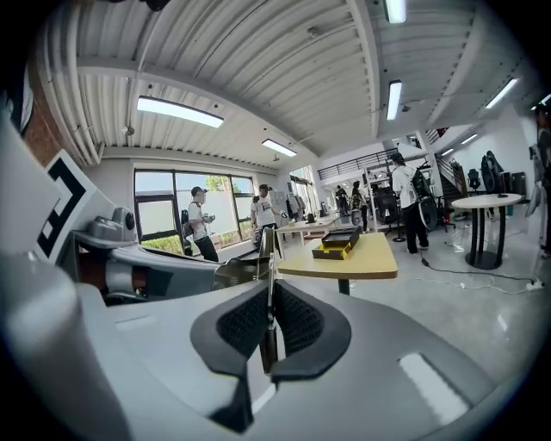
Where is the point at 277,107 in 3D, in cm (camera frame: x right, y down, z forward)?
(14.6, -668.0, 658.0)

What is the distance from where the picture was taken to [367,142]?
35.782 feet

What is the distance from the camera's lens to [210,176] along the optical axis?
11896 mm

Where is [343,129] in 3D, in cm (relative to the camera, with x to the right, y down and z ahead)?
(609.6, -779.9, 959.5)

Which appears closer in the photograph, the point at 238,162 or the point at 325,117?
the point at 325,117

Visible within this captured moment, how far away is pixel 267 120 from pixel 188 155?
6904mm

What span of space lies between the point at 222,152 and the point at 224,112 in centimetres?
474.6

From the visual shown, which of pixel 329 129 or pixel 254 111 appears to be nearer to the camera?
pixel 254 111

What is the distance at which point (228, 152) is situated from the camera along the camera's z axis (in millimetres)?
10790

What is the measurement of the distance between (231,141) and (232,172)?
4.375m

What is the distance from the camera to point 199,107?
5192mm

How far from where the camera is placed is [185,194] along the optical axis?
32.765 feet

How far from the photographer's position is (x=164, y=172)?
28.238 ft

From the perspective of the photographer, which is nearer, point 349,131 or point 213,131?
point 213,131

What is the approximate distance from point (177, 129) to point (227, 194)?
25.595 feet

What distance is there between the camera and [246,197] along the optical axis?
15026 millimetres

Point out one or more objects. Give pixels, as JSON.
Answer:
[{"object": "container", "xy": [337, 243]}]

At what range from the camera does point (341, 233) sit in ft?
10.050
